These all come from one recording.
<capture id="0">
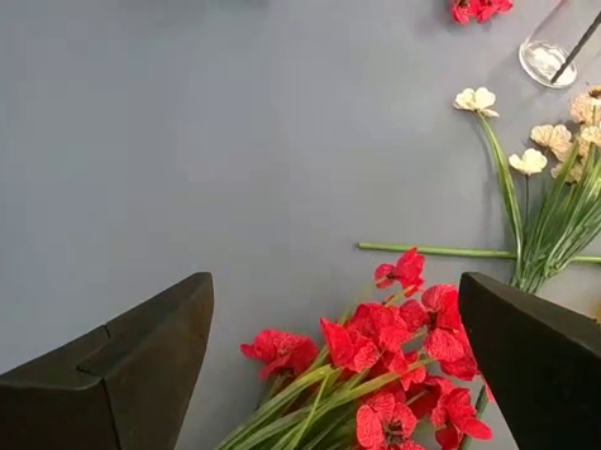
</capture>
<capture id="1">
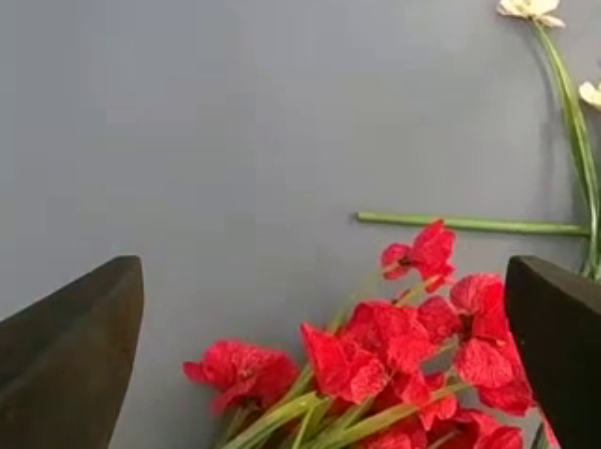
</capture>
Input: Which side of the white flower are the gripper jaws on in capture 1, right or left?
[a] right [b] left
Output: [b]
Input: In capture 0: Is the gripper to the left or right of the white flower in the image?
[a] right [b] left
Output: [b]
